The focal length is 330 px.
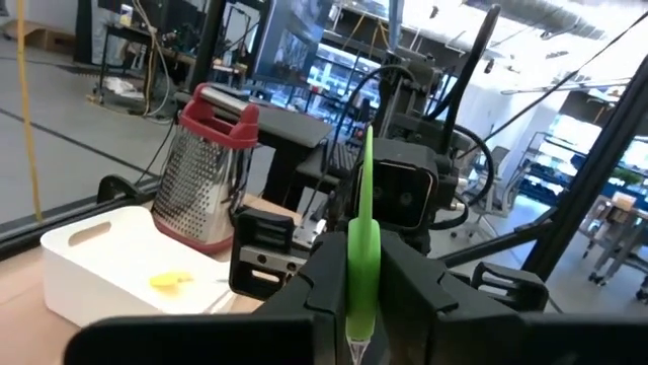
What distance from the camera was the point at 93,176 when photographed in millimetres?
2060

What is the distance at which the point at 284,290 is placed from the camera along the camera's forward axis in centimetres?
6.8

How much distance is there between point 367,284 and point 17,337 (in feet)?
1.201

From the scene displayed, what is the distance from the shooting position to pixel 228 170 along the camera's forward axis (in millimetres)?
476

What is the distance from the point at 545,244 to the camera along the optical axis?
1.882 feet

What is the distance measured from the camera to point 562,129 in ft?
13.456

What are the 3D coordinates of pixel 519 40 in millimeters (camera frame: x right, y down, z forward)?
(2560, -1928, 4300)

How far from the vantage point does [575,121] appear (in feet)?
13.174

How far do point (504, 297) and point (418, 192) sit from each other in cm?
8.1

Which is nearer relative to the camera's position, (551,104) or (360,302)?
(360,302)

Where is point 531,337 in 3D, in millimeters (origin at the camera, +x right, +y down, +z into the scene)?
(22, 16, 35)

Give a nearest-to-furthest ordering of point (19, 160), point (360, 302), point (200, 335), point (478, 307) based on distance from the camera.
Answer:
point (200, 335), point (478, 307), point (360, 302), point (19, 160)

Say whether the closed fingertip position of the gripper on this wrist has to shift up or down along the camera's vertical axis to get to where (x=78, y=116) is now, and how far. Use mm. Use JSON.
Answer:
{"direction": "up", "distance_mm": 608}

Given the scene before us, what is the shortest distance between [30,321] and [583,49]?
215.87 inches

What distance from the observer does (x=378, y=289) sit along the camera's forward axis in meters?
0.094

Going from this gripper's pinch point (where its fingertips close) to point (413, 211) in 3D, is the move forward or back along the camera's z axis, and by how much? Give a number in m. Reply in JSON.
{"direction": "forward", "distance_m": 0.080}

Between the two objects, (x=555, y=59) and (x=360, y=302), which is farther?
(x=555, y=59)

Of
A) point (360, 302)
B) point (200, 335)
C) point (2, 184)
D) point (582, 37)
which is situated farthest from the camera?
point (582, 37)

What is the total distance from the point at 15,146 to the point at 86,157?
1.215 ft

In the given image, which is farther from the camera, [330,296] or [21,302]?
[21,302]

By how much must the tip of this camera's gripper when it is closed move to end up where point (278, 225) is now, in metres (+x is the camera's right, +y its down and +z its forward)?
(-0.041, 0.006, 0.101)

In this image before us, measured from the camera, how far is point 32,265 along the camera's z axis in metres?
0.361

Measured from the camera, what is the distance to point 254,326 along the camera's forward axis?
0.035 meters

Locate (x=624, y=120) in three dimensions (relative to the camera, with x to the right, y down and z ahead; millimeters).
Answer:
(462, -102, 503)

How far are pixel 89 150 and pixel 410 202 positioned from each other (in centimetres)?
278.8

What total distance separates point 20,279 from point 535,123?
16.586 feet

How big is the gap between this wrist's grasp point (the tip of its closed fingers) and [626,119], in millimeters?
611
